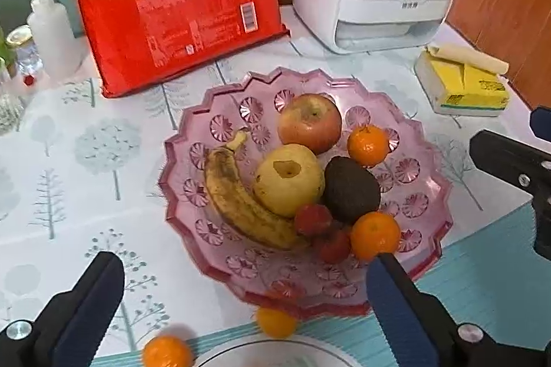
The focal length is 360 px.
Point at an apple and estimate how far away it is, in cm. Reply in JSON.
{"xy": [309, 123], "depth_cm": 35.4}
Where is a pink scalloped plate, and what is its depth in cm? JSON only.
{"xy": [410, 128], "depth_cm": 36.4}
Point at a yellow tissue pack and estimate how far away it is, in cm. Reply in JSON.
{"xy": [460, 84], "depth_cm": 44.2}
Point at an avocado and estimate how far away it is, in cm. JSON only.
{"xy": [351, 187], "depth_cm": 32.8}
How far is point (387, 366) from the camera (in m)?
0.274
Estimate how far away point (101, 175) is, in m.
0.393
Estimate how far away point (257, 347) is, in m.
0.289
